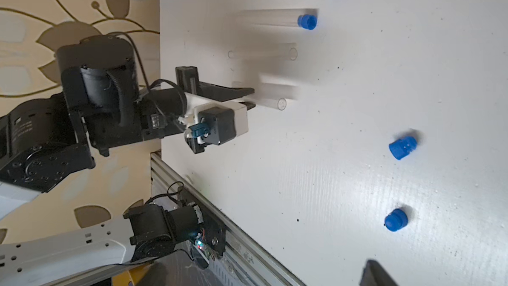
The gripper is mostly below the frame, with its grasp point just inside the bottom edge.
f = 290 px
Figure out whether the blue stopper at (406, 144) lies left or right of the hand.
Right

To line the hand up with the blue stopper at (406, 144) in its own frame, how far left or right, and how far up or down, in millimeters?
130 millimeters to the right; 47 millimeters down

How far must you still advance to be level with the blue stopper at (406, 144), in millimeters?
Roughly 157 millimeters

